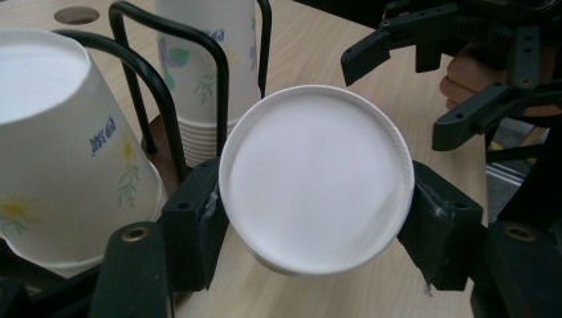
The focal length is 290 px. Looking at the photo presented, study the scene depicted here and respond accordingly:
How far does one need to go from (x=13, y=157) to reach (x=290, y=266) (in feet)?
0.290

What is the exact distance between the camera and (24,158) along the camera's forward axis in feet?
0.288

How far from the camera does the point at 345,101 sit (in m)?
0.080

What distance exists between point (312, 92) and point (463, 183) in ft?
0.857

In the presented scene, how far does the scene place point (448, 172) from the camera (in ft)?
0.928

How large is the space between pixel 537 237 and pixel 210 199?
0.252 feet

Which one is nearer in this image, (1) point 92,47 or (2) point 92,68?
(2) point 92,68

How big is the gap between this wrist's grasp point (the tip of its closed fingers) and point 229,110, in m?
0.095

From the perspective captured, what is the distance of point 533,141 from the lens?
4.067ft

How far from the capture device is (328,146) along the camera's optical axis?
7.9 centimetres

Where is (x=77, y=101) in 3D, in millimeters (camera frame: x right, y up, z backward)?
(-67, 19, -94)

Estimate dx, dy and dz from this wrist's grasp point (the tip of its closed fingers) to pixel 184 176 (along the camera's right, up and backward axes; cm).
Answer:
(-6.3, -0.2, -4.6)

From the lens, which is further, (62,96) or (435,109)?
(435,109)

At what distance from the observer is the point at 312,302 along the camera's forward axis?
0.620 ft

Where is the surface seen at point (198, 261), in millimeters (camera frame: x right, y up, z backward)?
(-21, -26, -72)

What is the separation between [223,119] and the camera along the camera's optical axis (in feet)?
0.564

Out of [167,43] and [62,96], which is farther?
[167,43]

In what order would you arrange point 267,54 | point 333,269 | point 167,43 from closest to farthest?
point 333,269 < point 167,43 < point 267,54

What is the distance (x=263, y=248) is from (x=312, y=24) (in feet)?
1.435

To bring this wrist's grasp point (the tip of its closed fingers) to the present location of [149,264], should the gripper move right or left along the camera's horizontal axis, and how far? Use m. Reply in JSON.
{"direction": "left", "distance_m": 0.036}

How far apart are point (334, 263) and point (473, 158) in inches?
11.64

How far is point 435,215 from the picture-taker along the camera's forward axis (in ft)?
0.219

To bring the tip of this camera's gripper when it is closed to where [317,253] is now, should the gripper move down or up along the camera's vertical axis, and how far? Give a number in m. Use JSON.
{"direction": "down", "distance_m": 0.018}

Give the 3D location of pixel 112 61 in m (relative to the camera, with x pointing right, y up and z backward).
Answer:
(-0.187, 0.108, -0.315)

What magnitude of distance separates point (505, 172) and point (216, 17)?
1.456m

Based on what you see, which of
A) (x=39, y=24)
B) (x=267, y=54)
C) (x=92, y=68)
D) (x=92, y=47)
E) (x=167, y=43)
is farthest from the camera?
(x=39, y=24)

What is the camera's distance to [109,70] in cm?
30.5
